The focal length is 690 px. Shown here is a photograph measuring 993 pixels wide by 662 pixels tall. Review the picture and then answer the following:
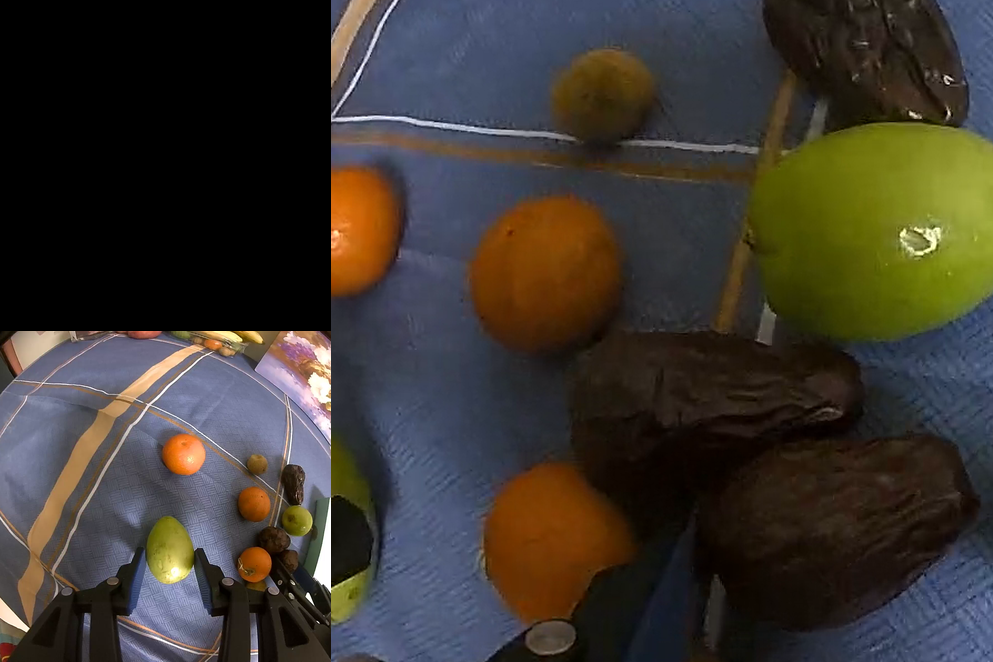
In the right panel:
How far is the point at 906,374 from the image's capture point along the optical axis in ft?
0.41

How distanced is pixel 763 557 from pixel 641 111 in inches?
4.56

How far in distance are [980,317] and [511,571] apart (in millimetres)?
103

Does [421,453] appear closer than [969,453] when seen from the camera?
No

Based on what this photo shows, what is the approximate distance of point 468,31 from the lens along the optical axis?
0.22 m

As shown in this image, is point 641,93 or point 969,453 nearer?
point 969,453

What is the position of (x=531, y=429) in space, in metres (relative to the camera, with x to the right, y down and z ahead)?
(-0.032, 0.023, 0.162)

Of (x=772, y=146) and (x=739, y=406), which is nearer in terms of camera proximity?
(x=739, y=406)

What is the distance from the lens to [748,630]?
126mm

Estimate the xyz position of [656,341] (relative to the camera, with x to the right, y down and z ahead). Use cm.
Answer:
(-0.1, 0.2, 12.4)

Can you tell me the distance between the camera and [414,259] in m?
0.20

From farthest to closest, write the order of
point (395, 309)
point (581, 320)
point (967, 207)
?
point (395, 309) > point (581, 320) > point (967, 207)

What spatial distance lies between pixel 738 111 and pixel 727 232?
33mm

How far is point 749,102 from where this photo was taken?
0.16m

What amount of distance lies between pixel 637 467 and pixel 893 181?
66 millimetres

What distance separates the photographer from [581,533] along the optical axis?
119mm

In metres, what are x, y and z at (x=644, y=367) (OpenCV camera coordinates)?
(-0.003, 0.006, 0.121)

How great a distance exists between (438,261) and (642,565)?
0.13 m

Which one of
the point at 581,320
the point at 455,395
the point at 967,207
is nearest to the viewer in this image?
the point at 967,207

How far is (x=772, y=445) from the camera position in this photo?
11.5 cm

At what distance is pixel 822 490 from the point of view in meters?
0.10

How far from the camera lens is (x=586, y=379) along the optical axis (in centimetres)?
12.5

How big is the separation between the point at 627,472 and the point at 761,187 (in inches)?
2.22
